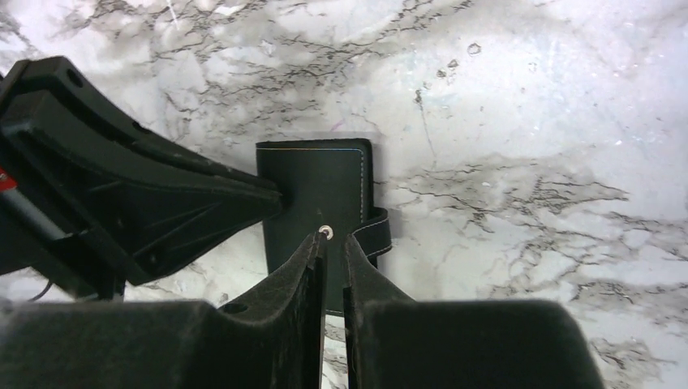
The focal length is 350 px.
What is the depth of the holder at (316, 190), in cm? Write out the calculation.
True size: about 11.0 cm
Edge pixels: (318, 140), (334, 315)
Size in pixels = sqrt((334 - 318)^2 + (315 - 140)^2) = 176 px
Distance = focal length * true size / size in pixels = 350 * 11.0 / 176 = 21.9 cm
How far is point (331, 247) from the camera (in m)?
0.21
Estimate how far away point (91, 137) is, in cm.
13.7
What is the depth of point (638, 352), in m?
0.18
